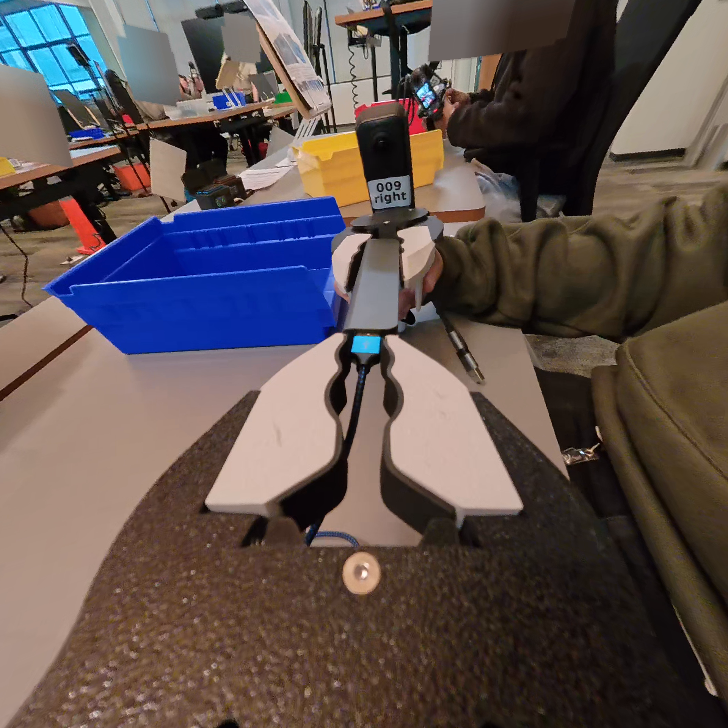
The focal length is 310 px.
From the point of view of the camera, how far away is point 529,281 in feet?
1.04

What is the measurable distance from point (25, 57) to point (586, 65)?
26.549ft

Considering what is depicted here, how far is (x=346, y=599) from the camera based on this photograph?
4.6 cm

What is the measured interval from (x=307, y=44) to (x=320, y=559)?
8.565 feet

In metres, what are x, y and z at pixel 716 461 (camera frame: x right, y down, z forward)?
(0.196, 0.054, 0.170)

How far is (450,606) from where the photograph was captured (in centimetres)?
4.5

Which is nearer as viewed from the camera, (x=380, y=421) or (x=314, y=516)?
(x=314, y=516)

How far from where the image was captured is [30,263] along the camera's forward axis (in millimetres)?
2769

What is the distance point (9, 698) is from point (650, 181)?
13.085ft

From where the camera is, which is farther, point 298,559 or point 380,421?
point 380,421

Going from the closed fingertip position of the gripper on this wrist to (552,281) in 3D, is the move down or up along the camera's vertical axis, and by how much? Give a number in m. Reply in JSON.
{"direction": "up", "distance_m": 0.074}

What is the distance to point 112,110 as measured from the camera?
12.253 feet

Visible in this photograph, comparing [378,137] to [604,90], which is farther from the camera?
[604,90]

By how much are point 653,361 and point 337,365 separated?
0.853ft

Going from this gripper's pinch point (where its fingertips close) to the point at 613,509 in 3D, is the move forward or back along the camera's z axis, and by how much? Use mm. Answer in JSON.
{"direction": "forward", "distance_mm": 69}

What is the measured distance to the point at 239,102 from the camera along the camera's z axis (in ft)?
10.12

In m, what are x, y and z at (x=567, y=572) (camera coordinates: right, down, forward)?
(0.035, 0.036, 0.053)

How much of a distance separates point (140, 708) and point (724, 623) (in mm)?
254

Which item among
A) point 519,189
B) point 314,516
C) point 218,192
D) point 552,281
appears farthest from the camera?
point 519,189

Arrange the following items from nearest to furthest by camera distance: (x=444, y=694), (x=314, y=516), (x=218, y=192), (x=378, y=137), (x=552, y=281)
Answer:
(x=444, y=694), (x=314, y=516), (x=378, y=137), (x=552, y=281), (x=218, y=192)

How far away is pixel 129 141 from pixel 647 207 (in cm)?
546.6

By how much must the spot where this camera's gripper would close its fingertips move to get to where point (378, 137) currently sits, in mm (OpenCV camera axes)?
(13, -182, 116)

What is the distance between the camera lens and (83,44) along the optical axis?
16.294 ft

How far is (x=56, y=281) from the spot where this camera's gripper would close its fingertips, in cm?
38.1

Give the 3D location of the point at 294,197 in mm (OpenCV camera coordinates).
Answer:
(-175, -417, 765)

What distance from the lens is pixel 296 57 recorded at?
3.121 ft

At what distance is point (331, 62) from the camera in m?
4.56
